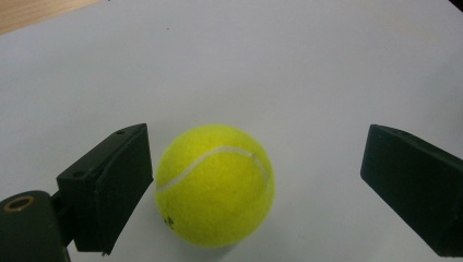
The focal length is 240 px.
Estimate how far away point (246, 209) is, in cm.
11.1
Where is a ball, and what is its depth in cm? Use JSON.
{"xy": [215, 186], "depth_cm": 10.6}
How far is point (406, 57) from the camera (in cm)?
26.6
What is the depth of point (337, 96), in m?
0.224
